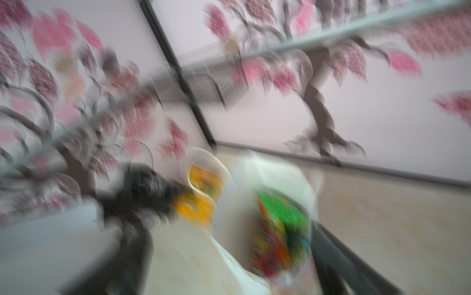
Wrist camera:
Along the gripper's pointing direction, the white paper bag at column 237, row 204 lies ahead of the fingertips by 0.222 metres.
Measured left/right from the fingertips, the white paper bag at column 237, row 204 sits 0.023 metres to the right.
